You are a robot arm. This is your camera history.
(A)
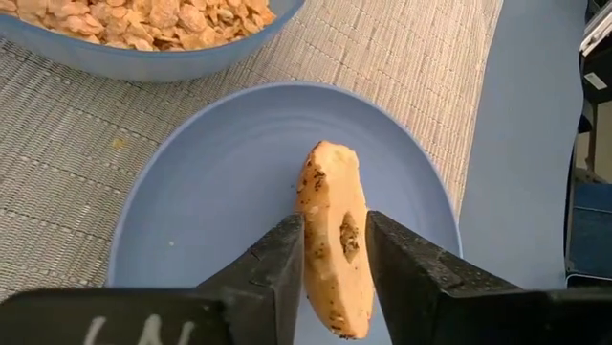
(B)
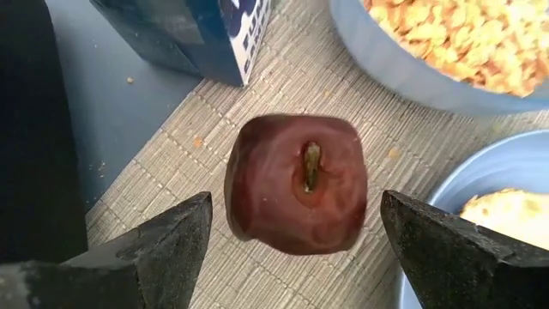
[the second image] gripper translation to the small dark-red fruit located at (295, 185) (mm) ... 2 to the left, 6 up, 6 forward
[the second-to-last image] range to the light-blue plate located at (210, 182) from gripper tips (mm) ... 83
